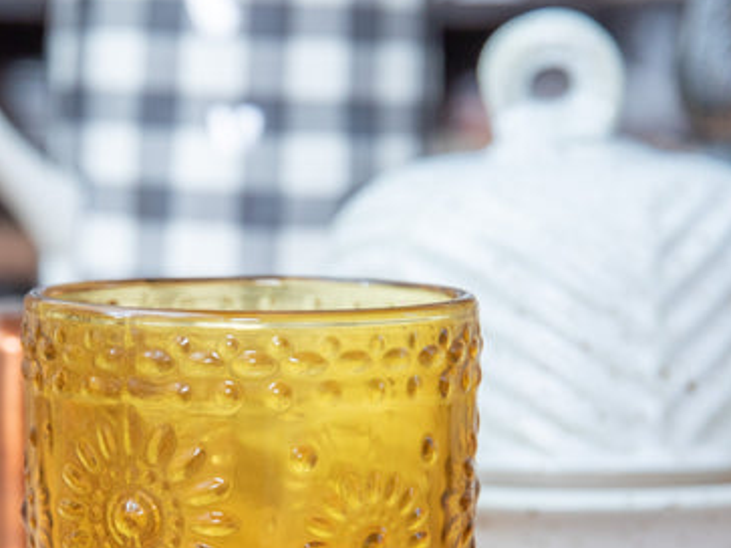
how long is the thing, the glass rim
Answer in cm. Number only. 8.0
